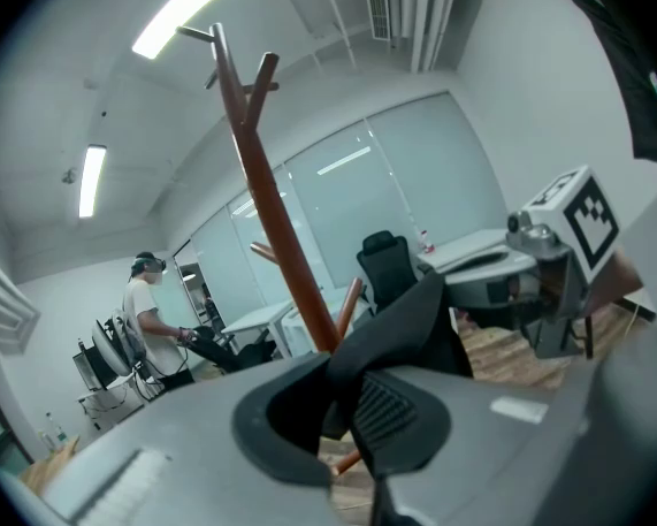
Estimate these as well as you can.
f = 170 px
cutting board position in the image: not in view
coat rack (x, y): x=266, y=187
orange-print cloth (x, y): orange-print cloth not found
